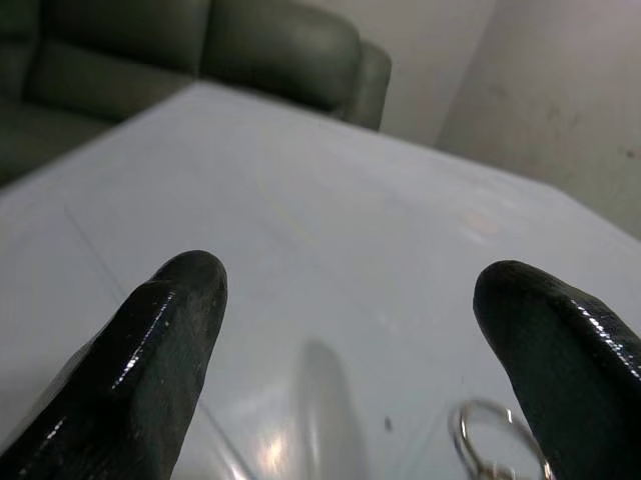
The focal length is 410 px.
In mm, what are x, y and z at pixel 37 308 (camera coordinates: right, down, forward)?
(-117, 28, 161)

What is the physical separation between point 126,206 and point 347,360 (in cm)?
16.9

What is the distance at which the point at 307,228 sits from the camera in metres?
0.31

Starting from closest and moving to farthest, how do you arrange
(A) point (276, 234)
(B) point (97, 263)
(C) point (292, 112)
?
(B) point (97, 263)
(A) point (276, 234)
(C) point (292, 112)

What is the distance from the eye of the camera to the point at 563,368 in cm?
7.0

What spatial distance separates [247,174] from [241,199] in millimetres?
65

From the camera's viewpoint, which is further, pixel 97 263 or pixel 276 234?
pixel 276 234

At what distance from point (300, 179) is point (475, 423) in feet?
0.95

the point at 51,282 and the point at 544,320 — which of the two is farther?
the point at 51,282

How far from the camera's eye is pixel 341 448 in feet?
0.48

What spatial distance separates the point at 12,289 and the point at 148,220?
9.1 centimetres

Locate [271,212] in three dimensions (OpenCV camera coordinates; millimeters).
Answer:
(-44, -20, 316)

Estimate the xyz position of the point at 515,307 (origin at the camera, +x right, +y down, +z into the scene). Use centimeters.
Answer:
(4.0, 1.5, 8.6)

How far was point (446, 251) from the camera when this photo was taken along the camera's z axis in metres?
0.36

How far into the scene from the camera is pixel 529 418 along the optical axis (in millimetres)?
81

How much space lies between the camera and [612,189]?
3.153 ft

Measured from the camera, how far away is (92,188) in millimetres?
260

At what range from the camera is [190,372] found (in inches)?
3.06

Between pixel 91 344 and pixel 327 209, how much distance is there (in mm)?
302

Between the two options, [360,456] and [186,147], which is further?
[186,147]

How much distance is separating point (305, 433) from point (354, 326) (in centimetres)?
7.5

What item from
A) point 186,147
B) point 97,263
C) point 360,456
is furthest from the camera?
point 186,147

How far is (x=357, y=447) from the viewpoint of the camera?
0.15 m
